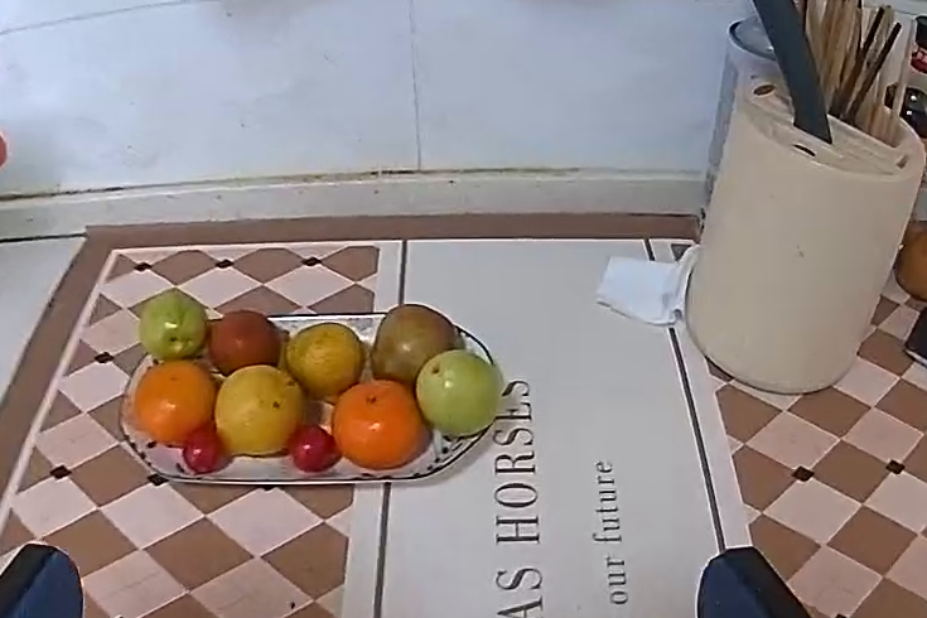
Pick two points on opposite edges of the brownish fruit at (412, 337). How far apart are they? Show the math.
Real size ≈ 6.2 cm
Endpoints: (373, 373), (439, 314)
Apparent size = √((439 - 373)² + (373 - 314)²) = 89 px
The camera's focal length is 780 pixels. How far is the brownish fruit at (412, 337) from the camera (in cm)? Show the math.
Depth = focal length · real size / apparent size = 780 · 6.2 / 89 = 54.3 cm
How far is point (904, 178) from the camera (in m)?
0.425
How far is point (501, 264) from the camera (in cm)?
68.9
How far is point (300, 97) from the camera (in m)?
0.675
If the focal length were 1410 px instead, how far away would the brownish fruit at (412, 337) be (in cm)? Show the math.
Depth = focal length · real size / apparent size = 1410 · 6.2 / 89 = 98.2 cm
